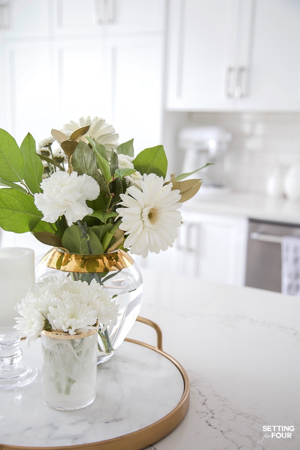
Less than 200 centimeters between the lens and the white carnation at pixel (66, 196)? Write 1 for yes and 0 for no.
1
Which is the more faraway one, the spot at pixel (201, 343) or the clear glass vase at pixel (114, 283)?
The spot at pixel (201, 343).
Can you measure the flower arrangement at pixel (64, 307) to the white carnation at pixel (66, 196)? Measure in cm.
14.6 centimeters.
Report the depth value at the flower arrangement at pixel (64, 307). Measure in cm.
88.4 centimeters.
